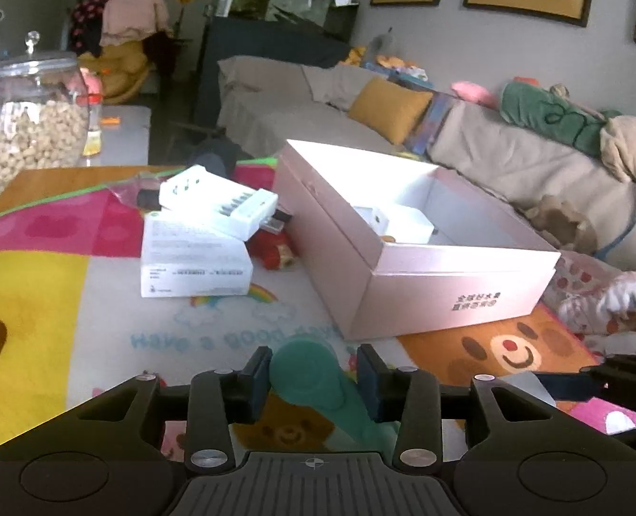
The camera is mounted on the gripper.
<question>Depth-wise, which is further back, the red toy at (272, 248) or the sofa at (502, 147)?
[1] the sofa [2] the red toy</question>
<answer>1</answer>
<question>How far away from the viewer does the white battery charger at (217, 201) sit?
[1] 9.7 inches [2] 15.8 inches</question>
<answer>1</answer>
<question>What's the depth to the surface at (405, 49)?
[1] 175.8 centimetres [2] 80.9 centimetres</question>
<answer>1</answer>
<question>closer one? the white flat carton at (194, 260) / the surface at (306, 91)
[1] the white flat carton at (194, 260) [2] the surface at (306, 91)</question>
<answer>1</answer>
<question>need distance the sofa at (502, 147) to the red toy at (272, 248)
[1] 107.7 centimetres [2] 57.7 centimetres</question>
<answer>1</answer>
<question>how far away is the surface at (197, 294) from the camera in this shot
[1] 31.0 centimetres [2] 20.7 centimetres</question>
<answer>2</answer>
